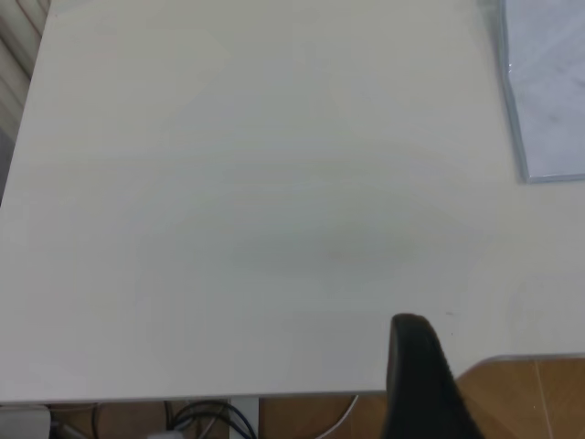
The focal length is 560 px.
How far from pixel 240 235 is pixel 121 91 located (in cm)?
22.1

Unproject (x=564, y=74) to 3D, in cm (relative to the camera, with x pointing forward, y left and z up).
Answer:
(56.1, -26.4, 15.1)

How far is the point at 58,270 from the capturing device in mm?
516

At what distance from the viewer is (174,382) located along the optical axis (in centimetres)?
46.2

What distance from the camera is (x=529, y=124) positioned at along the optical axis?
21.27 inches

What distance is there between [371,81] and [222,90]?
0.16 metres

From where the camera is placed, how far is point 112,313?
1.617ft

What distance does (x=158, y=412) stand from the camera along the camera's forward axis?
120.4cm

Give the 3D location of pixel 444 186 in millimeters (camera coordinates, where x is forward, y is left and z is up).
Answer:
(525, -136, 38)

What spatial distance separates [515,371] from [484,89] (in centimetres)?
81.5

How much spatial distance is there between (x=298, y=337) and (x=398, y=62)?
0.31 m

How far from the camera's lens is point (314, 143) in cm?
55.6

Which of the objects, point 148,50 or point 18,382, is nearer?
point 18,382

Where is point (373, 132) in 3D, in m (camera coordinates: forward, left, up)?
(0.557, -0.074, 0.094)

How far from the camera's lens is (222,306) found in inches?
19.22

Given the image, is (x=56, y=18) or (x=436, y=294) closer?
(x=436, y=294)

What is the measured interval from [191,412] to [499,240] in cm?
89.5

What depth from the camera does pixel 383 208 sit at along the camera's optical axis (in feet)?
1.70

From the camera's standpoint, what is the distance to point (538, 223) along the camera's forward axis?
19.73 inches

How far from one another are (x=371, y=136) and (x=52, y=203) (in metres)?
0.32
